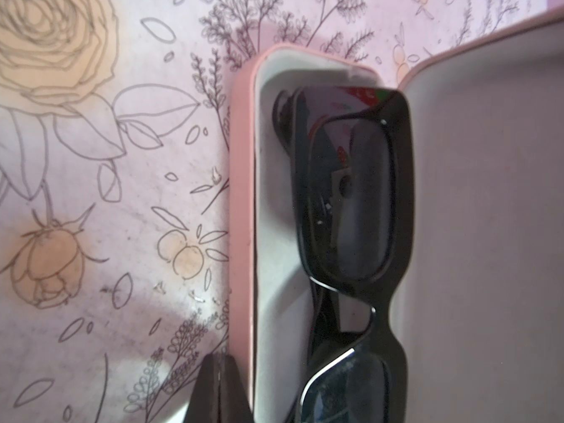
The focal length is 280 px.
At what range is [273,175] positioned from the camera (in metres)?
0.097

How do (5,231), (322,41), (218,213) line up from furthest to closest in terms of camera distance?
1. (322,41)
2. (218,213)
3. (5,231)

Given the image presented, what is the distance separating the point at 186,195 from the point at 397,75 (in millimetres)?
127

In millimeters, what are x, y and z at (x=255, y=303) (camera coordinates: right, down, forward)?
(-10, 28, 93)

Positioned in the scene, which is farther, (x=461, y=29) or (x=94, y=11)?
(x=461, y=29)

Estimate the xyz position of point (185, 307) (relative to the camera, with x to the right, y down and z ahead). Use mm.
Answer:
(-31, 29, 87)

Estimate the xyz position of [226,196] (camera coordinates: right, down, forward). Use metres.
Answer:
(-0.019, -0.005, 0.094)

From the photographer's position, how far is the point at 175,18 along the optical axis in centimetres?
7.7

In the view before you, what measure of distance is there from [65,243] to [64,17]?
0.053m

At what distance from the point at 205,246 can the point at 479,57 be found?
9.9 cm

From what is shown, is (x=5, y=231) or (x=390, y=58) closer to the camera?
(x=5, y=231)

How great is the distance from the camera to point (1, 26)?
52mm

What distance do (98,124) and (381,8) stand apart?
13.8cm

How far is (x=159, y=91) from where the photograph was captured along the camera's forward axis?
0.249ft

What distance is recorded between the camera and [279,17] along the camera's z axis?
4.01 inches

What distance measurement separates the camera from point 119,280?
7.3cm

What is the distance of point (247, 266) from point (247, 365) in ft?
0.102

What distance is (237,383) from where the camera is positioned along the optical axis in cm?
7.8

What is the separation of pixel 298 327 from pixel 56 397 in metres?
0.078

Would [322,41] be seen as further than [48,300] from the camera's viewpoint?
Yes

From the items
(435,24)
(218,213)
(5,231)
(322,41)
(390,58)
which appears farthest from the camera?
(435,24)

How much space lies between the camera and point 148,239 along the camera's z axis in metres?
0.078

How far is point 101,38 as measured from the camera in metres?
0.065
